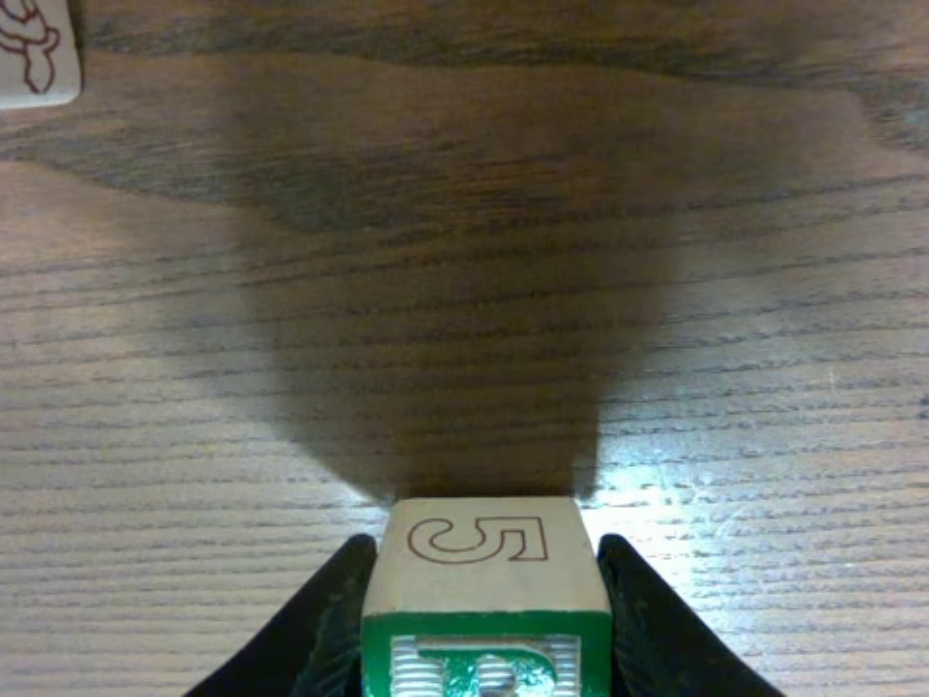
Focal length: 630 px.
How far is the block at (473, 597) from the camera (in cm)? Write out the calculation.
Actual size ≈ 2.9 cm
Edges: (366, 597), (606, 597)
Size in the image = 606 − 366 = 240 px
Depth = focal length × actual size ÷ size in the image = 630 × 2.9 ÷ 240 = 7.6 cm
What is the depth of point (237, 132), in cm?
8.3
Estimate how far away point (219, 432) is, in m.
0.102
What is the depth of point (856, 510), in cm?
10.5
